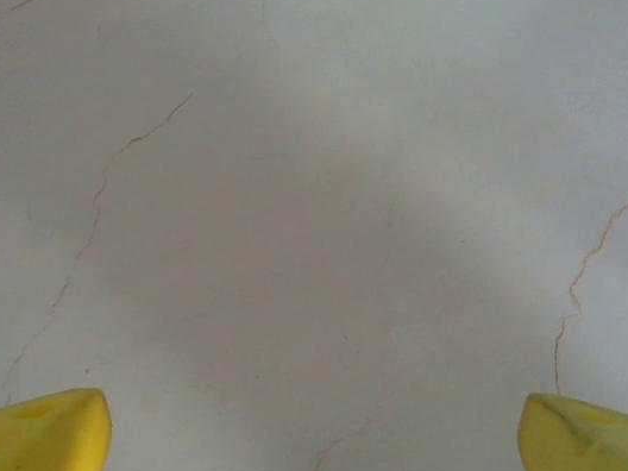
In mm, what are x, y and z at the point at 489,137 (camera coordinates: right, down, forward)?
(96, -54, 258)

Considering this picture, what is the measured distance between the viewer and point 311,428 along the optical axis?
0.695 ft

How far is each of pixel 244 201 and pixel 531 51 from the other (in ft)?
0.62

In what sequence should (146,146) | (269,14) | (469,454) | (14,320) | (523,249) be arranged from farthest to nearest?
(269,14)
(146,146)
(14,320)
(523,249)
(469,454)

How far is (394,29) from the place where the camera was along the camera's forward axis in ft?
0.97

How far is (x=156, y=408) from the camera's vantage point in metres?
0.22

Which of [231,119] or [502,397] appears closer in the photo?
[502,397]

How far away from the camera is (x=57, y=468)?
2.96 inches

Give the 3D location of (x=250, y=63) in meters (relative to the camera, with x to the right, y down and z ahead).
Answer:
(-0.041, -0.110, 0.301)

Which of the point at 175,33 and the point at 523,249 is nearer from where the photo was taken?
the point at 523,249

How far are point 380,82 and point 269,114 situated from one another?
69mm

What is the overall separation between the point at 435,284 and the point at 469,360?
39 millimetres

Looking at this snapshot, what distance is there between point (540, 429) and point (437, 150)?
0.19m

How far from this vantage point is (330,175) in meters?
0.26

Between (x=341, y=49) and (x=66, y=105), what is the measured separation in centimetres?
18.5

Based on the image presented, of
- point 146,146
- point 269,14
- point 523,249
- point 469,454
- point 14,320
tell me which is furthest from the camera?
point 269,14

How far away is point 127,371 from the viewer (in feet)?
0.77

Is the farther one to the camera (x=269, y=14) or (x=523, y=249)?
(x=269, y=14)

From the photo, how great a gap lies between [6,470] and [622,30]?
343 millimetres

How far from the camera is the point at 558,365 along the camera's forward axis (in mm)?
209

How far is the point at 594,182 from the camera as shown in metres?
0.24

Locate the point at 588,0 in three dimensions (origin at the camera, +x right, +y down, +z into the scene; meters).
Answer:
(0.166, -0.142, 0.286)

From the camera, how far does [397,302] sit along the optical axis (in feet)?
0.75
